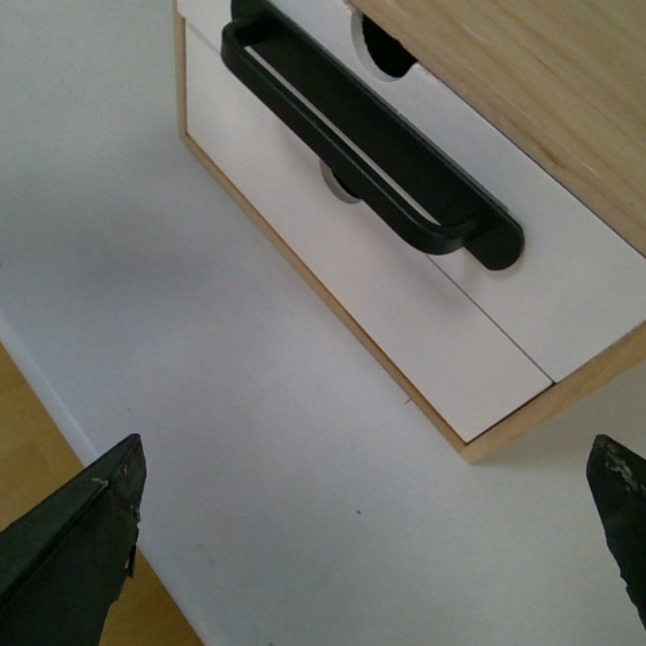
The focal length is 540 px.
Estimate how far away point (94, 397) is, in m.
0.336
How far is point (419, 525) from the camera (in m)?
0.333
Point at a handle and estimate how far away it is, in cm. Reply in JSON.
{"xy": [365, 135], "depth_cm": 25.3}
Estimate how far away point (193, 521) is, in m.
0.310
